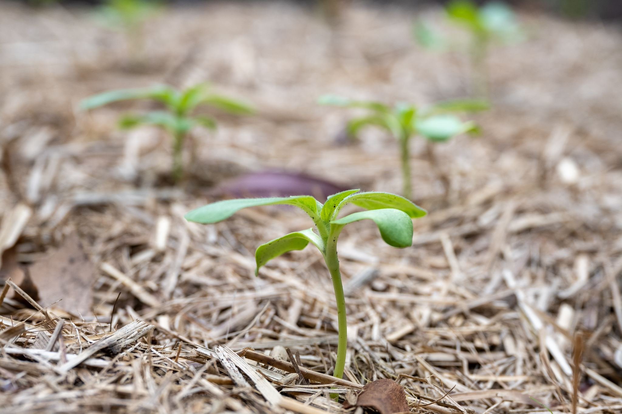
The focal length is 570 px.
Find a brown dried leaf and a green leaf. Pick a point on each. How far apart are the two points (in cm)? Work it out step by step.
Brown dried leaf: pixel (277, 185), depth ≈ 29.5 cm
Green leaf: pixel (239, 204), depth ≈ 16.3 cm
Difference in the image plane ≈ 1.1 cm
Depth difference = 29.5 − 16.3 = 13.2 cm
Straight-line distance = √(difference in the image plane² + depth difference²) = √(1.1² + 13.2²) = 13.2 cm
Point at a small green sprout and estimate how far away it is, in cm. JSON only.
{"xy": [325, 233], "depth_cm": 17.4}
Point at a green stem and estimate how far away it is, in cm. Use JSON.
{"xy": [339, 298], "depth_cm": 17.4}
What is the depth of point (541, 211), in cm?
29.2
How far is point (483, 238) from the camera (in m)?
0.278
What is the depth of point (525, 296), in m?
0.239
